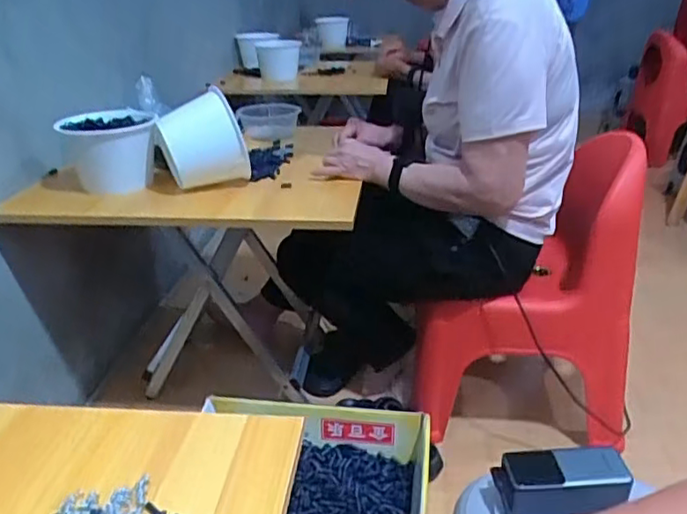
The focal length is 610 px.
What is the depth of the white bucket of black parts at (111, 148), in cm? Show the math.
Opposite edges: (53, 127), (154, 127)
Actual size ≈ 18.0 cm
Size in the image = 154 - 53 = 101 px
Depth = focal length * actual size / size in the image = 610 * 18.0 / 101 = 108.7 cm
